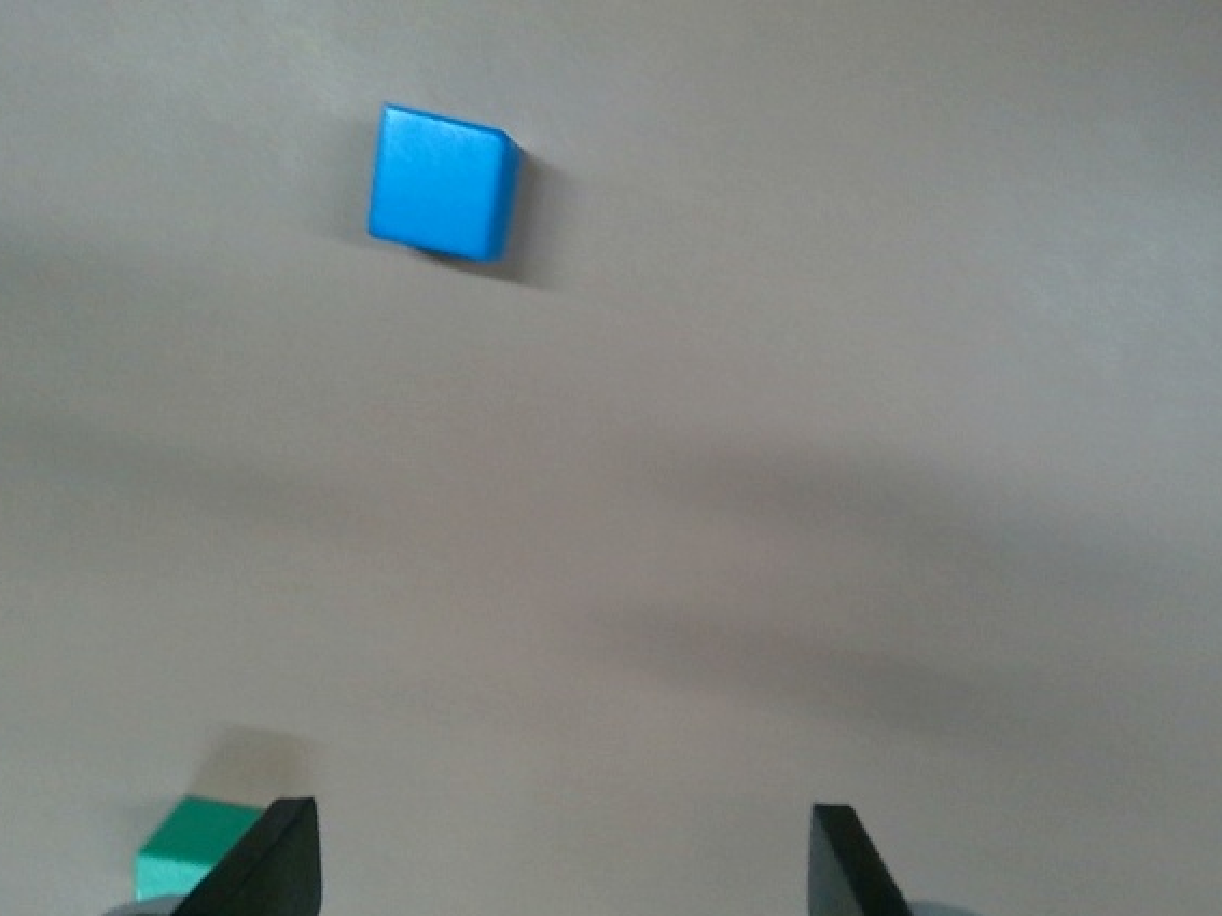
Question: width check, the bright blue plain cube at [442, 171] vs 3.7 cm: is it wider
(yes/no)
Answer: yes

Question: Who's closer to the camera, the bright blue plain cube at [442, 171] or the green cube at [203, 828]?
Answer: the bright blue plain cube

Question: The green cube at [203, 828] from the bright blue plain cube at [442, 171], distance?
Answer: 36.7 cm

